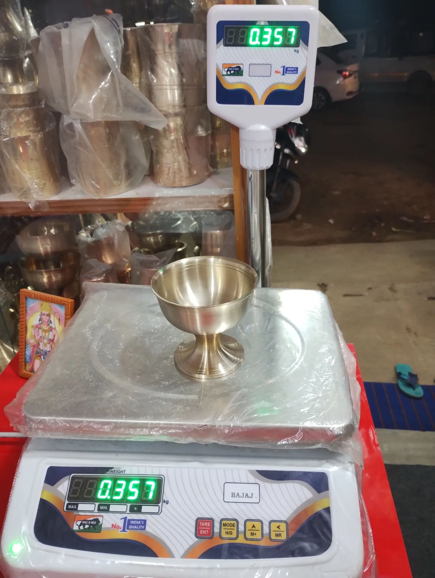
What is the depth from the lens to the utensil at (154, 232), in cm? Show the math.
Opposite edges: (128, 232), (180, 233)
Actual span across the line of sight ≈ 10.5 cm
Span in pixels = √((180 − 128)² + (233 − 232)²) = 52 px
Focal length ≈ 470 px
Depth = focal length × actual span ÷ span in pixels = 470 × 10.5 ÷ 52 = 94.9 cm
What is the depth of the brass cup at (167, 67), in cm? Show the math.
Opposite edges: (171, 23), (171, 111)
Actual span across the line of sight ≈ 14.9 cm
Span in pixels = 111 − 23 = 88 px
Depth = focal length × actual span ÷ span in pixels = 470 × 14.9 ÷ 88 = 79.6 cm
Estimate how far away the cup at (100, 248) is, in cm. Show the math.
Opposite edges: (77, 243), (129, 243)
Actual span across the line of sight ≈ 10.6 cm
Span in pixels = 129 − 77 = 52 px
Depth = focal length × actual span ÷ span in pixels = 470 × 10.6 ÷ 52 = 95.8 cm
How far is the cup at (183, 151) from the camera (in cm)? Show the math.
Opposite edges: (183, 108), (183, 187)
Actual span across the line of sight ≈ 14.4 cm
Span in pixels = 187 − 108 = 79 px
Depth = focal length × actual span ÷ span in pixels = 470 × 14.4 ÷ 79 = 85.7 cm
